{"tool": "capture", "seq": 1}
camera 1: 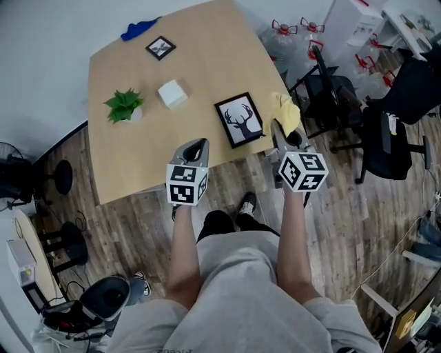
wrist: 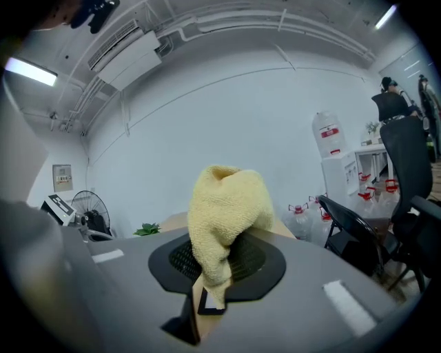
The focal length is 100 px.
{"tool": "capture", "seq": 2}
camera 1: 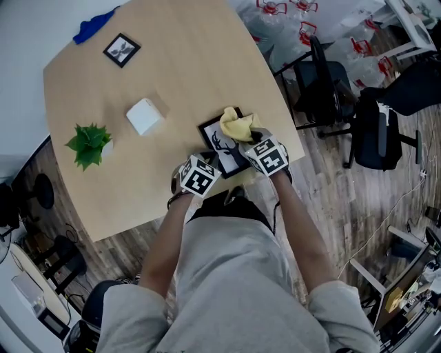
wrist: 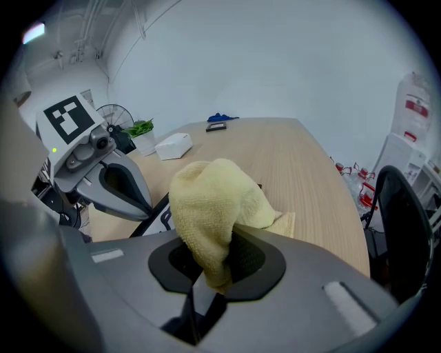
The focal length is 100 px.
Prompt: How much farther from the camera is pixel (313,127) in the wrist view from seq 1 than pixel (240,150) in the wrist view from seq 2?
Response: 61.2 centimetres

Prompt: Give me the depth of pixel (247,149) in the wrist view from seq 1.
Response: 103.0 centimetres

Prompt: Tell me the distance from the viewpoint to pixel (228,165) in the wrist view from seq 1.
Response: 105.9 centimetres

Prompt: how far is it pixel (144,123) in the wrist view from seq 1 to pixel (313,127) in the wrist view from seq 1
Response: 216.9 centimetres

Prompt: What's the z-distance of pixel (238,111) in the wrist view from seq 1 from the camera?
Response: 102.8 centimetres

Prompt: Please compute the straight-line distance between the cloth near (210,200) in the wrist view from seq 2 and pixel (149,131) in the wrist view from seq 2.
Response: 46.5 centimetres

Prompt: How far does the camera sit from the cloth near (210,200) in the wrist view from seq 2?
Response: 7.1 centimetres

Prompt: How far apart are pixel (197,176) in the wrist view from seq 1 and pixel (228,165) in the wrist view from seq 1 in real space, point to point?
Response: 35.5 centimetres

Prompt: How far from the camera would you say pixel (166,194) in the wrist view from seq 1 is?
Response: 115.4 centimetres

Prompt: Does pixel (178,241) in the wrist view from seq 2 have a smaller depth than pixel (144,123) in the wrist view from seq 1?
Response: yes

